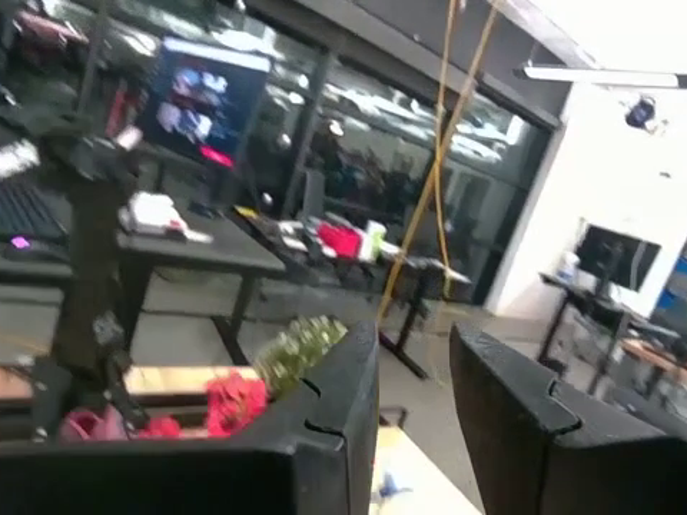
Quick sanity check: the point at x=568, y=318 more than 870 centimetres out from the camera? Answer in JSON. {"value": false}
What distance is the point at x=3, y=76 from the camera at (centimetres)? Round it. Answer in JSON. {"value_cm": 301}
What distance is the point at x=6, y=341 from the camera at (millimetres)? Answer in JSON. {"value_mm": 2281}
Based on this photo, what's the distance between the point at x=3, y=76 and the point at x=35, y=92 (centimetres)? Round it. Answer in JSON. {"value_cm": 17}
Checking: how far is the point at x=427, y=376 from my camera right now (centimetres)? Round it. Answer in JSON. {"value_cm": 333}
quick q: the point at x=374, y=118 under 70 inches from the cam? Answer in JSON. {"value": false}
